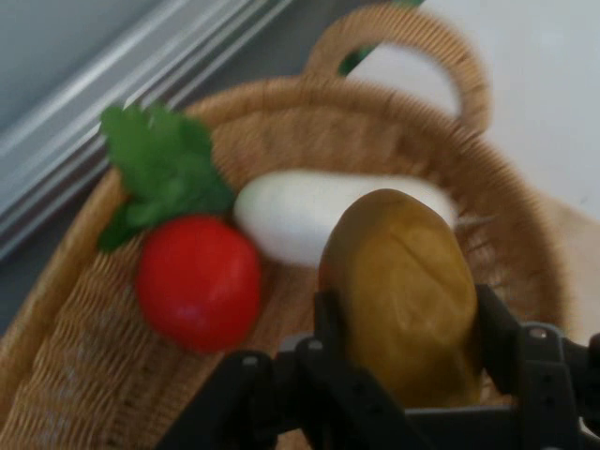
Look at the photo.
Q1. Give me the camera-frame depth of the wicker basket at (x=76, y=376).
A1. 29.4 cm

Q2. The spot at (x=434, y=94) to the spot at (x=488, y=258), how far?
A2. 12.6 cm

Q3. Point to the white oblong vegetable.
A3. (x=292, y=211)

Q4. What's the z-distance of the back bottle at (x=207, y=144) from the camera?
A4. I can't tell, because I don't see any back bottle.

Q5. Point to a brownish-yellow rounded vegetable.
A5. (x=403, y=295)

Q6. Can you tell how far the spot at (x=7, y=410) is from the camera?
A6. 26.8 cm

